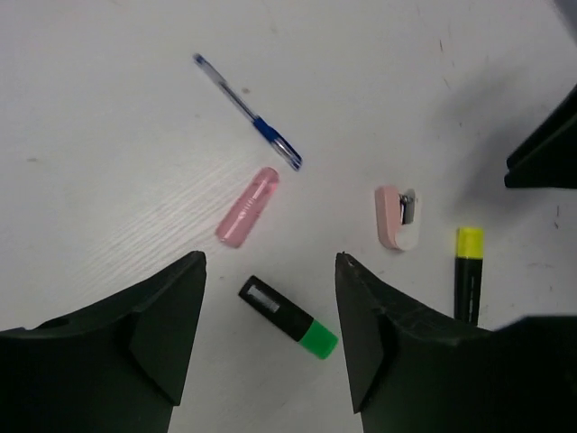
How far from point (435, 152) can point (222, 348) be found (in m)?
0.304

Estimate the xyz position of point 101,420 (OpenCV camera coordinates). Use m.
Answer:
(-0.037, 0.041, 0.071)

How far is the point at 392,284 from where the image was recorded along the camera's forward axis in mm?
369

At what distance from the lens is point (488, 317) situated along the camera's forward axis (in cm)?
38.5

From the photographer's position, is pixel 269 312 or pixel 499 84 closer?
pixel 269 312

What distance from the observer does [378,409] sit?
0.270 feet

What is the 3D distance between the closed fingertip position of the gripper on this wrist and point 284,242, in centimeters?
20.3

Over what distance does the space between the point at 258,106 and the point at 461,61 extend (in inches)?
9.65

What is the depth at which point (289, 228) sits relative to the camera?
0.354 m

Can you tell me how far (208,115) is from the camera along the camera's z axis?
349 mm

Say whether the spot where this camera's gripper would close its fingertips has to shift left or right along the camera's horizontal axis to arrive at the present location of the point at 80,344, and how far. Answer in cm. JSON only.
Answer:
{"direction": "left", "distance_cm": 2.9}

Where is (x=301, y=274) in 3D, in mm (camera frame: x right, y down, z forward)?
(20, 54, 352)

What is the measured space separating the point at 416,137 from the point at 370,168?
6.6 cm

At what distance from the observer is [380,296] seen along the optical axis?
0.095 m

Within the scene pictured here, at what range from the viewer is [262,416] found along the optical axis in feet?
1.099

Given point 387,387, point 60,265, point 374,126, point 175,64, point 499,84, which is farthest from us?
point 499,84

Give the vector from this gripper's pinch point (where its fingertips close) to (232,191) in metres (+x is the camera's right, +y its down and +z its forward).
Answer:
(-0.043, -0.044, 0.198)

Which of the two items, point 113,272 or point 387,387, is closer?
point 387,387

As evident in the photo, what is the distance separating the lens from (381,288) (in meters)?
0.102

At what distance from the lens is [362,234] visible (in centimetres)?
36.7

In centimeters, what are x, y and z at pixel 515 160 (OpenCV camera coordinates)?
(20.1, -5.2, 30.1)

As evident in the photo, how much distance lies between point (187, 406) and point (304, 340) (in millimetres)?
124

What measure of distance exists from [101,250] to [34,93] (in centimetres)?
15.8

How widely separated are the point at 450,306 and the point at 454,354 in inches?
14.81

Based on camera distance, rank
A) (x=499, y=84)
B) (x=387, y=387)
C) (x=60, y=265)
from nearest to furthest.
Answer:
1. (x=387, y=387)
2. (x=60, y=265)
3. (x=499, y=84)

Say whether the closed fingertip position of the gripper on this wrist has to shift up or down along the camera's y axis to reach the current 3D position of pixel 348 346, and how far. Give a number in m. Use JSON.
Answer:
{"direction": "down", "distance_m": 0.025}

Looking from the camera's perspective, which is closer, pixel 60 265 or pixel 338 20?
pixel 60 265
